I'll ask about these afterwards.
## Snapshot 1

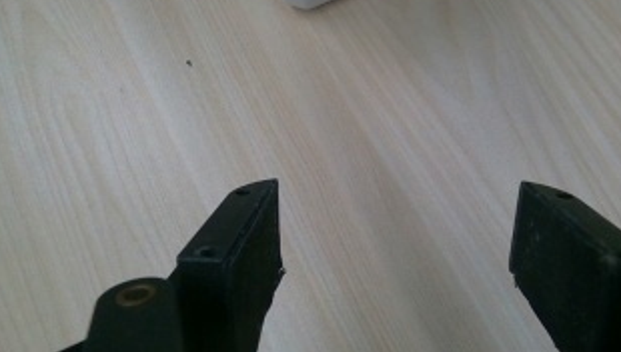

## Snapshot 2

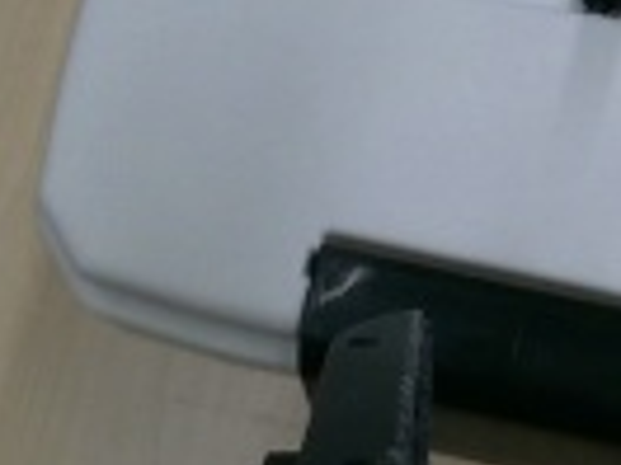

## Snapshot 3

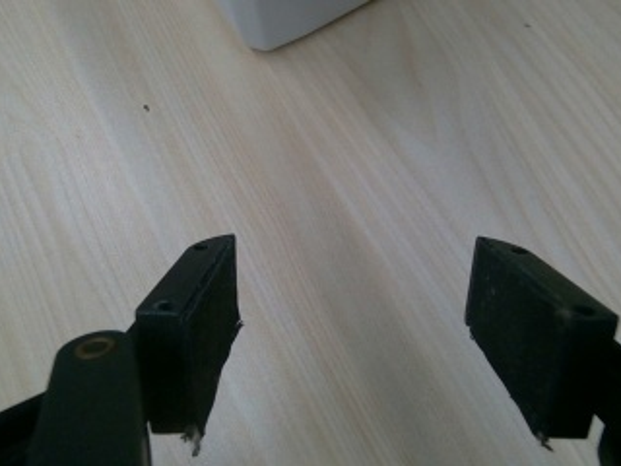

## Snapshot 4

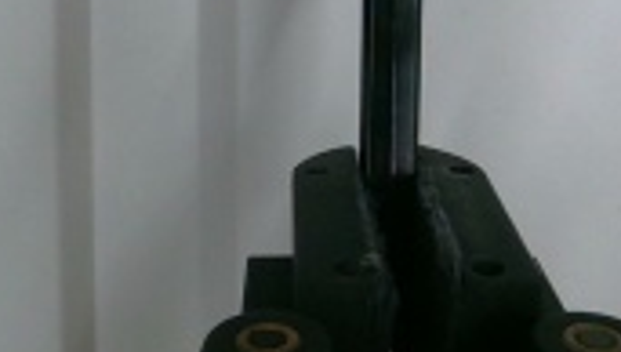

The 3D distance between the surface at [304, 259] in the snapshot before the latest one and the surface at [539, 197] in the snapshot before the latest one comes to 11.1 centimetres.
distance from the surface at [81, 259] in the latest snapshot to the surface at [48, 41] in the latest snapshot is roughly 3.8 centimetres
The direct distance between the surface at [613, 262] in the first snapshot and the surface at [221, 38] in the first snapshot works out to 19.6 centimetres.
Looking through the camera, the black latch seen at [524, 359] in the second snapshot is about 15.4 centimetres away.
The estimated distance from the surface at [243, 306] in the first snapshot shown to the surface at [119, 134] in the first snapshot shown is 16.4 centimetres.
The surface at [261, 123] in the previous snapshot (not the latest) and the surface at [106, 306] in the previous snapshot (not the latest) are 10.8 centimetres apart.
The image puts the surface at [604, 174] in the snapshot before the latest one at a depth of 19.3 centimetres.
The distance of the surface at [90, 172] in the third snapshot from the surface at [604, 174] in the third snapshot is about 23.8 centimetres.
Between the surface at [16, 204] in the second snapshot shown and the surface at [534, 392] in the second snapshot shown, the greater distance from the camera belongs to the surface at [16, 204] in the second snapshot shown.
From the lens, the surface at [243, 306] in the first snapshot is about 7.7 centimetres away.
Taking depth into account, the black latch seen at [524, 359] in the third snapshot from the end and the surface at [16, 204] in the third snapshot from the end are 23.0 centimetres apart.
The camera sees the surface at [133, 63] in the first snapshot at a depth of 22.0 centimetres.
